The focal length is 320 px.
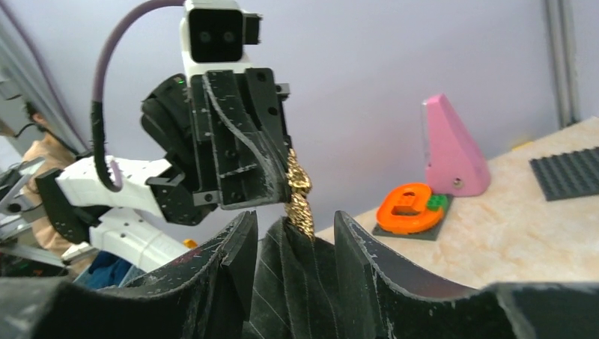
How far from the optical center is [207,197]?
9.24 inches

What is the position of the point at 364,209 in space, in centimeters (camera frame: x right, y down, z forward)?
(16.1, 9.9, 80.5)

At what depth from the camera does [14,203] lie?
71.3cm

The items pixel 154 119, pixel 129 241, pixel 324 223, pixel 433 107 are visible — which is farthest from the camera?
pixel 324 223

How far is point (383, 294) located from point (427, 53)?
0.710 m

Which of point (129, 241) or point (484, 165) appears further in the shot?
point (484, 165)

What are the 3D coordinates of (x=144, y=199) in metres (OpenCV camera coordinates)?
(-0.178, 0.035, 0.373)

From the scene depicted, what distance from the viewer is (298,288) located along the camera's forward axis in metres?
0.144

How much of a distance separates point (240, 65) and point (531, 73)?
72.2 centimetres

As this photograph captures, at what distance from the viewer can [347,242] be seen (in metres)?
0.107

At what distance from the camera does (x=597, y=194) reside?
50.3cm

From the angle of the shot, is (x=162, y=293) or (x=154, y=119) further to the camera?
(x=154, y=119)

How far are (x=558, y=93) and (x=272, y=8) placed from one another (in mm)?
652

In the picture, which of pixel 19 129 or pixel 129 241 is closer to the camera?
pixel 129 241

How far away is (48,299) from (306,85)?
2.242 ft

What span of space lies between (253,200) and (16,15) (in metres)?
0.723

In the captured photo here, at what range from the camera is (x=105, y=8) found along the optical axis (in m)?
0.616

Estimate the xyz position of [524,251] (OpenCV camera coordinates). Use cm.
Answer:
(33.6, 12.2, 47.3)

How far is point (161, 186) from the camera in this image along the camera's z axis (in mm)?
345

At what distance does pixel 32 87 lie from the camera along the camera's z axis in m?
0.638

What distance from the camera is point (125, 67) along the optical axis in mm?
657

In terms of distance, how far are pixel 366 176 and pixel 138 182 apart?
1.743 ft

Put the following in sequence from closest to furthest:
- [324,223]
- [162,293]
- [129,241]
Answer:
[162,293] → [129,241] → [324,223]
